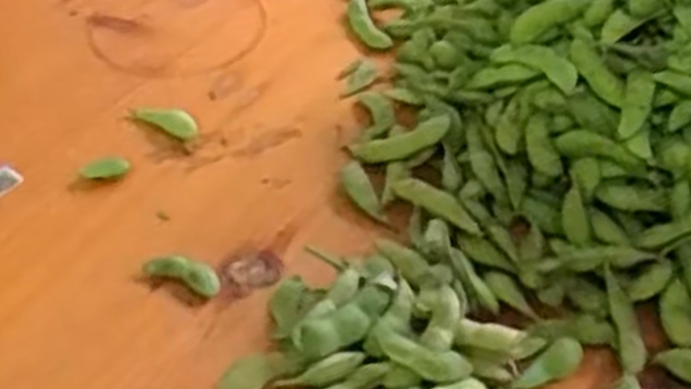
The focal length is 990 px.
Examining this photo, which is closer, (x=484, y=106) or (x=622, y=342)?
(x=622, y=342)

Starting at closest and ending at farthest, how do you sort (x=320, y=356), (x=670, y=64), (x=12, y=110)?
(x=320, y=356) → (x=670, y=64) → (x=12, y=110)

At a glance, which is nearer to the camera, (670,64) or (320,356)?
(320,356)

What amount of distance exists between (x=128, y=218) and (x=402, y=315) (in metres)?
0.138

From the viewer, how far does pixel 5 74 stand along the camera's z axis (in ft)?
1.714

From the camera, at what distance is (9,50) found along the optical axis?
1.762ft

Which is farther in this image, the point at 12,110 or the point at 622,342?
the point at 12,110

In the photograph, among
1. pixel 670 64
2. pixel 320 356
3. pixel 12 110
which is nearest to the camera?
pixel 320 356

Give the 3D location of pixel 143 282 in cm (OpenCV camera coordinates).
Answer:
(-8.7, 3.8, 42.5)

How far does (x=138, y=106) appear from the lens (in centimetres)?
50.6

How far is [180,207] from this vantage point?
0.459 meters

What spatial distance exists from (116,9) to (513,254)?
28.0cm

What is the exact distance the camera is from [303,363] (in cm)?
38.6

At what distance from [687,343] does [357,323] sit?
130 millimetres

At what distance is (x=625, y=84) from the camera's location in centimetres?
44.0

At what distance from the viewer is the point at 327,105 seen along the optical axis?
1.681 ft

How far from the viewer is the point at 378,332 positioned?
0.392 m

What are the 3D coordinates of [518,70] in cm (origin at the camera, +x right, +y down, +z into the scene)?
(7.9, -5.7, 45.7)

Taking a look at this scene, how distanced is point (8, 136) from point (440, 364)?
249 millimetres

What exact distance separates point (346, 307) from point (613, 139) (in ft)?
0.465

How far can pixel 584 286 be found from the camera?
422 mm

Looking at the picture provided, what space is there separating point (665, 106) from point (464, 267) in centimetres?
12.3

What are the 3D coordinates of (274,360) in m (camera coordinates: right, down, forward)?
(-0.028, 0.064, 0.386)
